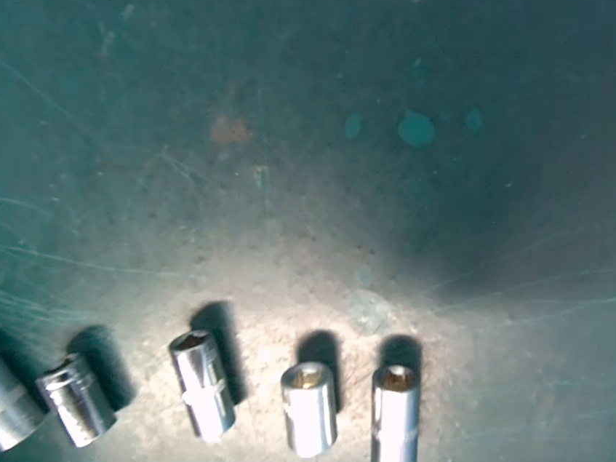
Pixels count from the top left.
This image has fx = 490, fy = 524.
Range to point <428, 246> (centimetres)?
Approximately 12 cm
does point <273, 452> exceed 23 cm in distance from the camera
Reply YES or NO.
NO
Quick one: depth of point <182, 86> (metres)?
Approximately 0.12 m
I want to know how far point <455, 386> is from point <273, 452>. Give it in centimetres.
Approximately 6 cm
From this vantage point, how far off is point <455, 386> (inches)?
Approximately 5 in
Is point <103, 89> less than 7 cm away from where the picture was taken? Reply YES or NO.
NO
